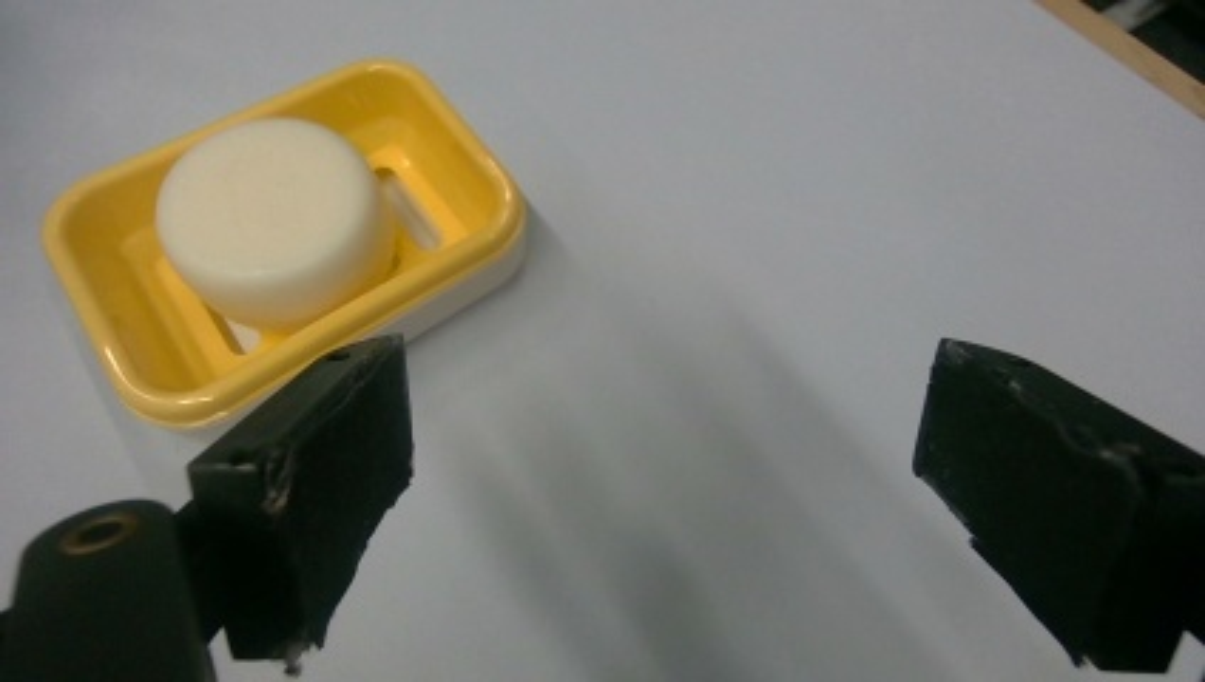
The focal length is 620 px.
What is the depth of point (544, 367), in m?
0.218
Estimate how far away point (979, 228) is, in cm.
26.0
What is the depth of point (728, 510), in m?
0.203
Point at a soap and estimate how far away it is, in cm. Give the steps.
Location: (274, 228)
Edges: (179, 273), (371, 168)
Size in the image = sqrt((371 - 179)^2 + (273 - 168)^2) = 219 px
Physical size ≈ 6.2 cm
Distance = focal length * physical size / size in the image = 620 * 6.2 / 219 = 17.6 cm
